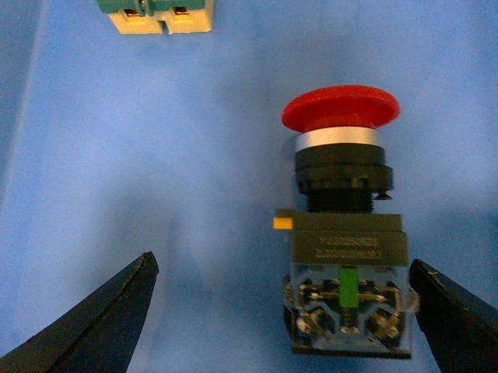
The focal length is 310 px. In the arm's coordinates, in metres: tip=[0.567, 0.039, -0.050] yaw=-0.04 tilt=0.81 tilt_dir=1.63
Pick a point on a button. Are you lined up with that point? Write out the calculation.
Button: pixel (346, 234)
Spot straight below the gripper: (275, 260)
Gap right in the picture ≈ 0.021 m
Gap up in the picture ≈ 0.005 m
Picture right, in the arm's axes = (cos(yaw), sin(yaw)) = (cos(-0.04), sin(-0.04)) = (0.999, -0.040)
Picture up, in the arm's axes = (-sin(yaw), cos(yaw)) = (0.040, 0.999)
Move = gap right × picture right + gap up × picture up = 0.021 × (0.999, -0.040) + 0.005 × (0.040, 0.999) = (0.021, 0.004) m
Target = tip + move = (0.567, 0.039) + (0.021, 0.004) = (0.588, 0.043) m
Distance to move = √(0.021² + 0.004²) = 0.021 m
Lined up (within 0.02 m)? 0.021 ≥ 0.02, so no
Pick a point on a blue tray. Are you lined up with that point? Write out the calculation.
Blue tray: pixel (141, 155)
Spot straight below the gripper: (275, 260)
Gap right in the picture ≈ -0.057 m
Gap up in the picture ≈ 0.043 m
Picture right, in the arm's axes = (cos(yaw), sin(yaw)) = (cos(-0.04), sin(-0.04)) = (0.999, -0.040)
Picture up, in the arm's axes = (-sin(yaw), cos(yaw)) = (0.040, 0.999)
Move = gap right × picture right + gap up × picture up = -0.057 × (0.999, -0.040) + 0.043 × (0.040, 0.999) = (-0.055, 0.045) m
Target = tip + move = (0.567, 0.039) + (-0.055, 0.045) = (0.512, 0.084) m
Distance to move = √((-0.055)² + 0.045²) = 0.071 m
Lined up (within 0.02 m)? 0.071 ≥ 0.02, so no
